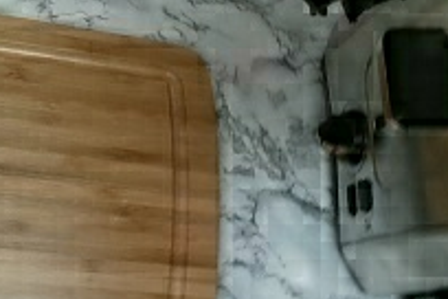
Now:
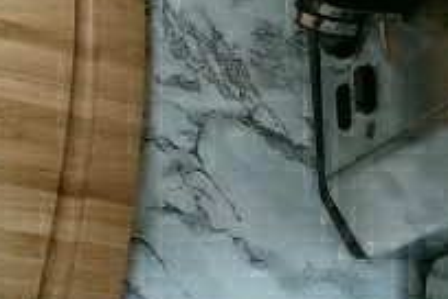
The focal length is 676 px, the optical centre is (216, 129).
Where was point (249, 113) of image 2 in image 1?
[288, 189]
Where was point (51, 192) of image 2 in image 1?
[166, 264]
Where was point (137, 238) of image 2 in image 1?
[219, 285]
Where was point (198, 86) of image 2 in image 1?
[253, 172]
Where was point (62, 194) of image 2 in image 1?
[172, 265]
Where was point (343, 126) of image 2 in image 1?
[352, 212]
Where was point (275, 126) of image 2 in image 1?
[306, 196]
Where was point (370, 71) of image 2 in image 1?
[368, 188]
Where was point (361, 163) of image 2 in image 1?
[363, 244]
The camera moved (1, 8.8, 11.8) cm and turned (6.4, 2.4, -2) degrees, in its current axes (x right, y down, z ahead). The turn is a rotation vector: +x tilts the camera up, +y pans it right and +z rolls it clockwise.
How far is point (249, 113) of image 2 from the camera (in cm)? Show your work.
In image 1: (288, 189)
Lens distortion: small
Without the rotation = (288, 189) rotated by (-6.4, -2.4, 2) degrees = (257, 268)
Parallax in y = 268 - 113 = 155 px
Pixels from centre = 268 - 129 = 139 px
Depth = (focal length * move down - pixels from centre * move ahead) / parallax = (676 * 8.8 - 139 * 11.8) / 155 = (5948.8 - 1640.2) / 155 = 4308.6 / 155 = 27.8 cm
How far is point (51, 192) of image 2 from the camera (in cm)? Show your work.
In image 1: (166, 264)
Lens distortion: small
Without the rotation = (166, 264) rotated by (-6.4, -2.4, 2) degrees = (129, 343)
Parallax in y = 343 - 192 = 151 px
Pixels from centre = 343 - 129 = 214 px
Depth = (focal length * move down - pixels from centre * move ahead) / parallax = (676 * 8.8 - 214 * 11.8) / 151 = (5948.8 - 2525.2) / 151 = 3423.6 / 151 = 22.7 cm
